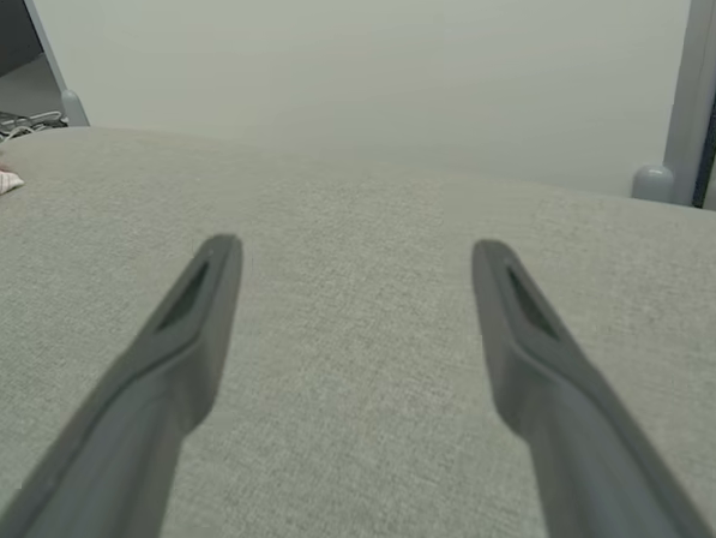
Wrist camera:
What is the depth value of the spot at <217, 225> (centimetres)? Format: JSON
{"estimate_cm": 36.3}
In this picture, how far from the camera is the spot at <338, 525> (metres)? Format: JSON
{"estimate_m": 0.198}
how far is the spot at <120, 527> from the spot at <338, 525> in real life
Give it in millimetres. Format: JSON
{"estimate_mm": 148}
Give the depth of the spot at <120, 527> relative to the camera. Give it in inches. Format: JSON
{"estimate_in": 2.5}
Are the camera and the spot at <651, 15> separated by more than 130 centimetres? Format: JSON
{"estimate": false}
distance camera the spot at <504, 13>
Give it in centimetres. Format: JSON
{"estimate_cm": 58.0}
